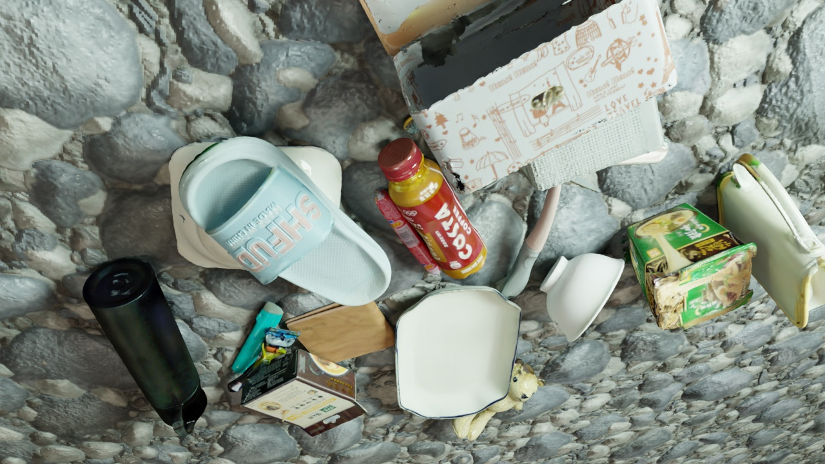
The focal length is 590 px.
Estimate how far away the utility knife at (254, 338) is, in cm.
73.2
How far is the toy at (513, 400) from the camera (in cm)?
88.7
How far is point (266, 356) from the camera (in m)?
0.73
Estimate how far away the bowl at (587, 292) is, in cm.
71.6
